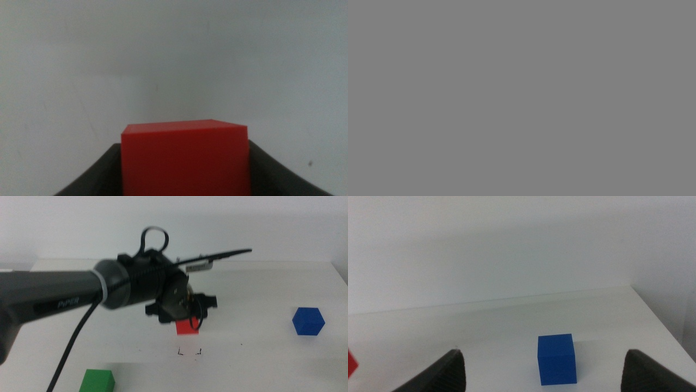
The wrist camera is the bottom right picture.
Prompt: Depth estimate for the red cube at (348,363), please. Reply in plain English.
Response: About 35.2 cm from the camera.

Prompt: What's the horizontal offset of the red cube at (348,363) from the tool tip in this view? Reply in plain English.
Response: Approximately 25.2 cm to the left.

